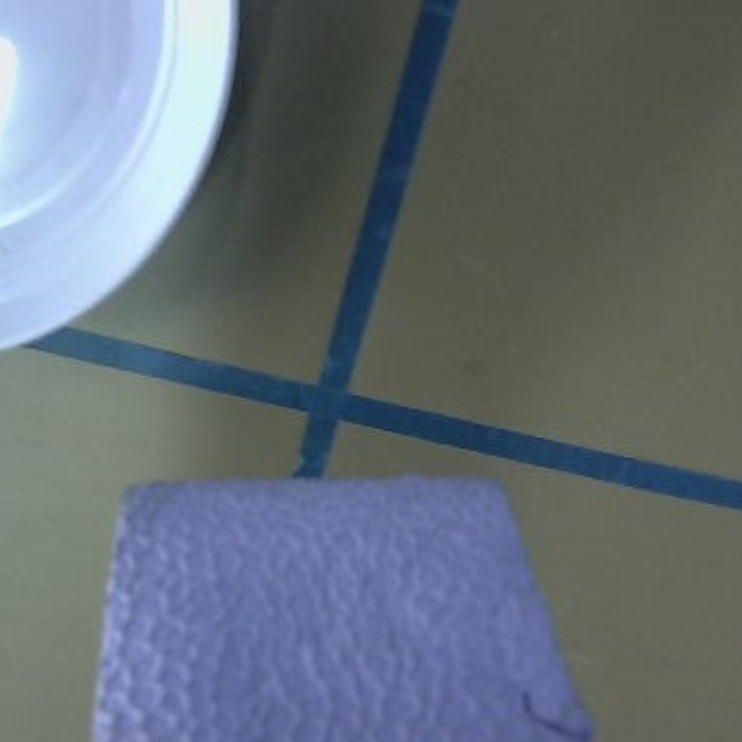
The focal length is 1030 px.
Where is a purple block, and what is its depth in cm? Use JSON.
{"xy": [345, 720], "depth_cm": 12.1}
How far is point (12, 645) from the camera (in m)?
0.368
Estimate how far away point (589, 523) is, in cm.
34.0
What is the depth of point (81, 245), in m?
0.300
